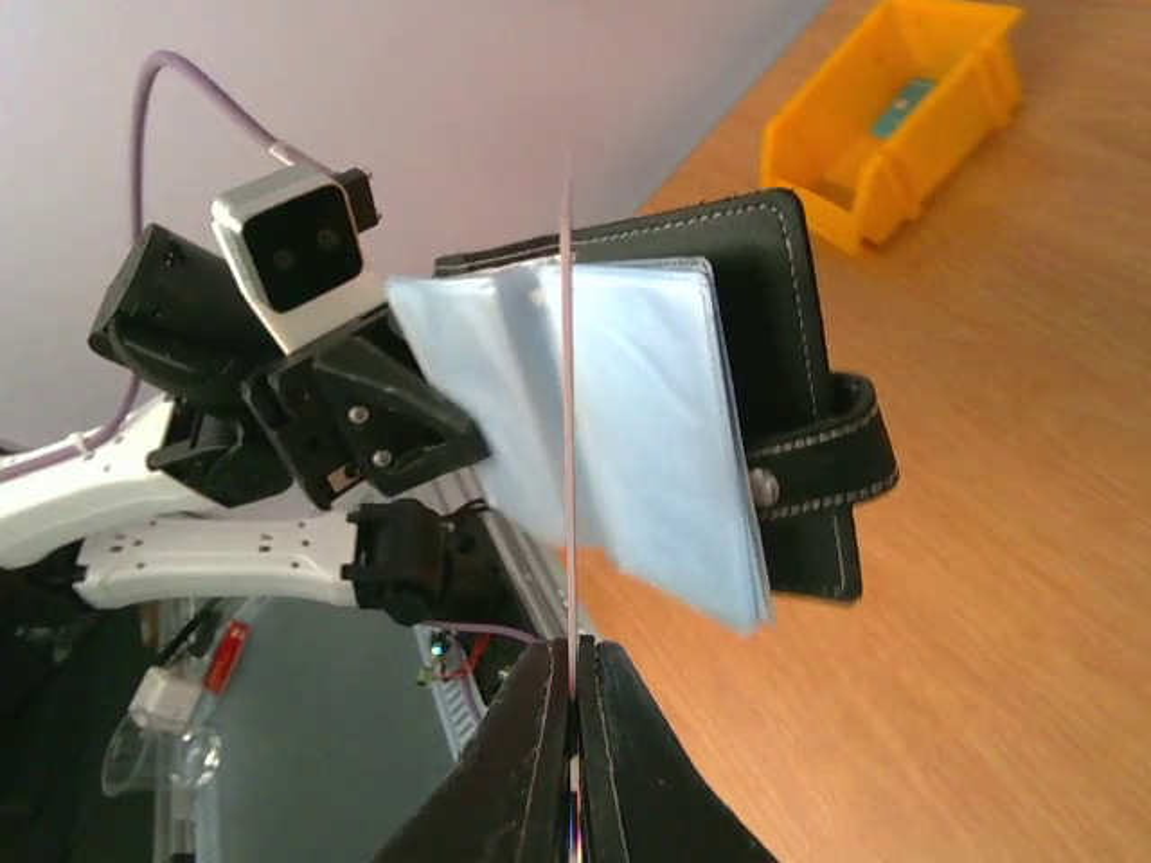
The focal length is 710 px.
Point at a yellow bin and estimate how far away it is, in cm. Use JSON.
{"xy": [831, 171], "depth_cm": 60.6}
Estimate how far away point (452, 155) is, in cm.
72.1
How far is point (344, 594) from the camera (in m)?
0.543
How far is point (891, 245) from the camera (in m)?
0.545
